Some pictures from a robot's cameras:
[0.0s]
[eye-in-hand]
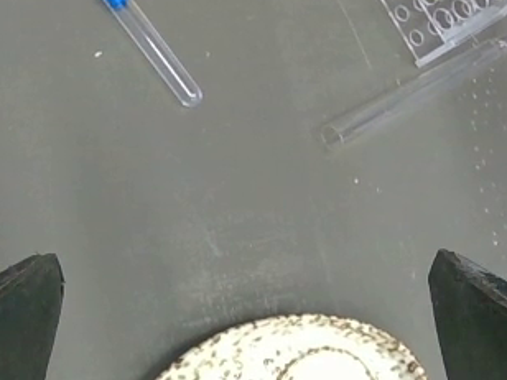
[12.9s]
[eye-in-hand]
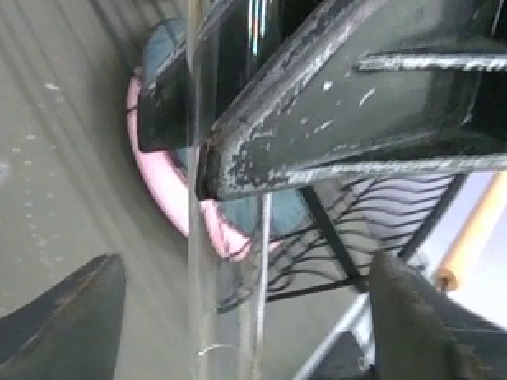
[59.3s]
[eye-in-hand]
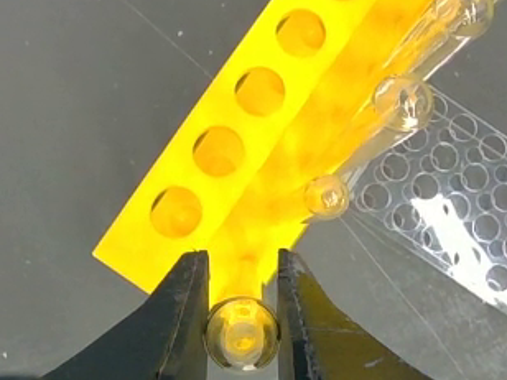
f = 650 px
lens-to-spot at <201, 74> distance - 37.1 centimetres
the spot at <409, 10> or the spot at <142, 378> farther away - the spot at <409, 10>
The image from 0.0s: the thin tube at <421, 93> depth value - 43.1 centimetres
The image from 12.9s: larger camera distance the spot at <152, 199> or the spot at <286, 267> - the spot at <286, 267>
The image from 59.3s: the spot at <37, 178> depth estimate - 36.1 centimetres
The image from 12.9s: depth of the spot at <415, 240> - 49.1 centimetres
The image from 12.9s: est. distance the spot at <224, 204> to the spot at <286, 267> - 48.4 centimetres
